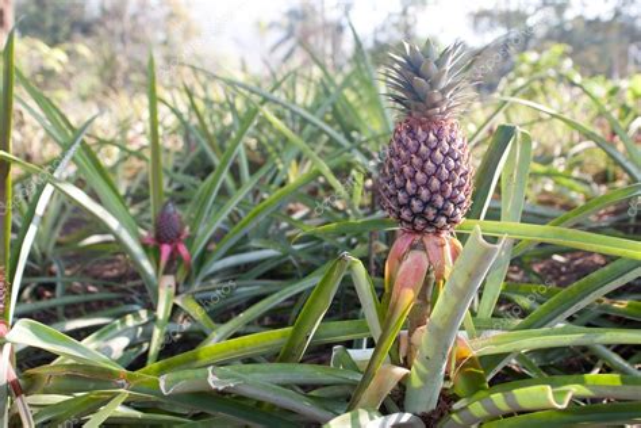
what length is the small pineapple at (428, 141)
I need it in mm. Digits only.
231
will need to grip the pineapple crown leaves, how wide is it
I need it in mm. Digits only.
102
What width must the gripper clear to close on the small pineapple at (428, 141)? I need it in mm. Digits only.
90
